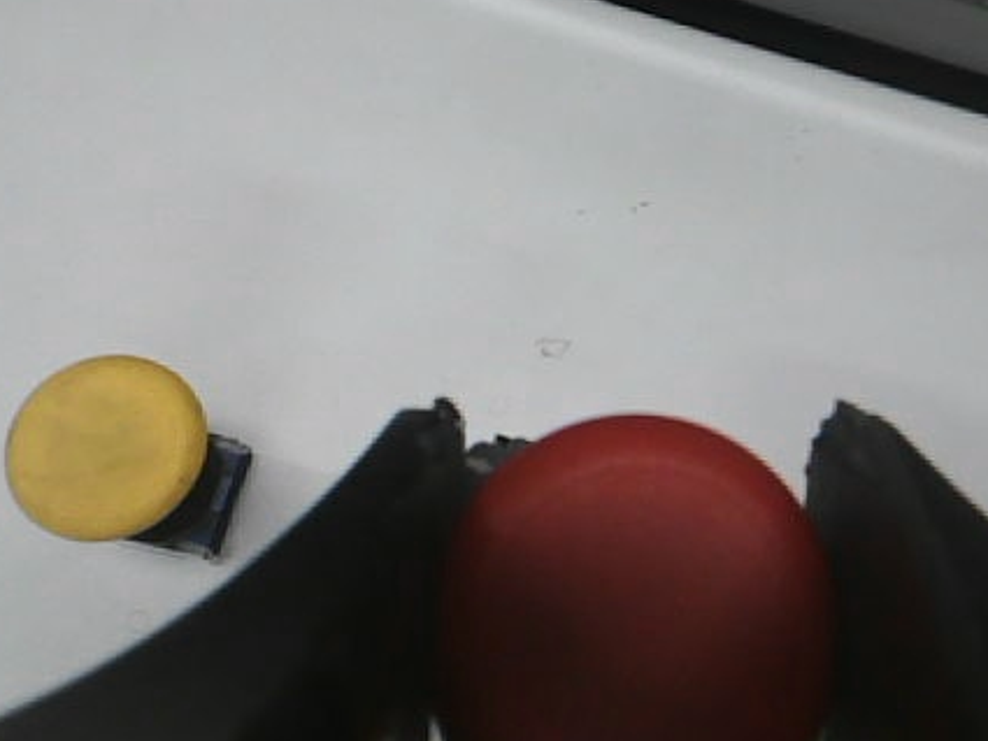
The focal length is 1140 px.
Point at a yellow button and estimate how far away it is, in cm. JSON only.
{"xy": [108, 442], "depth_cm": 23.0}
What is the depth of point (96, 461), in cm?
22.8
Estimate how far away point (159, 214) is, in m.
0.322
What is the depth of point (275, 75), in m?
0.343
